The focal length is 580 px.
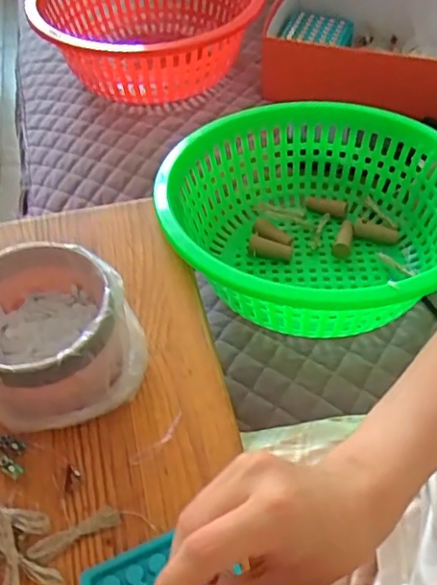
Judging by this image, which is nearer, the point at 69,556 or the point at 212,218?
the point at 69,556

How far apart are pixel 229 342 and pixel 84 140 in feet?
1.256

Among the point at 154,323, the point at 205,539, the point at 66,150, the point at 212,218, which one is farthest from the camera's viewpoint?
the point at 66,150

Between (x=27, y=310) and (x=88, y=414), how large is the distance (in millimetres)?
108

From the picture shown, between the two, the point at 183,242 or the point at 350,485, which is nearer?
the point at 350,485

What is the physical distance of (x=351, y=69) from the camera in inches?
30.32

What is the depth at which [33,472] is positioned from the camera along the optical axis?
42.3cm

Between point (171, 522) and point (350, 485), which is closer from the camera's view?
point (350, 485)

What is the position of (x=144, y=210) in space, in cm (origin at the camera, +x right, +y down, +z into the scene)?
(-7.5, -8.3, 58.9)

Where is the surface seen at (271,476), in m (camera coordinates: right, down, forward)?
(0.024, 0.083, 0.261)

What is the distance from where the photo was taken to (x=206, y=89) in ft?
2.788

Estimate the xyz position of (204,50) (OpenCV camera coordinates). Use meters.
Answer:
(-0.019, -0.315, 0.764)

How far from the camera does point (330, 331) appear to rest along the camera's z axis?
0.561 meters

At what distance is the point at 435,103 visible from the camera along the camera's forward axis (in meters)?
0.765

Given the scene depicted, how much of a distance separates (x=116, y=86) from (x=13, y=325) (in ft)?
1.477

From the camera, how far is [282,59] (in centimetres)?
77.7

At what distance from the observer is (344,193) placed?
0.735 m

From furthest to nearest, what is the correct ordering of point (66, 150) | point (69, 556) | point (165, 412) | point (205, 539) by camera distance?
point (66, 150) → point (165, 412) → point (69, 556) → point (205, 539)

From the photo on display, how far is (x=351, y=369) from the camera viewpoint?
1.883 ft

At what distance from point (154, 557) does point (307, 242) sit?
16.27 inches

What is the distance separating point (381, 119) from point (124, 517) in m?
0.523

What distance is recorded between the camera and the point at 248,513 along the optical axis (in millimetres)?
246

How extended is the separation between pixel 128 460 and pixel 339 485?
0.198 meters
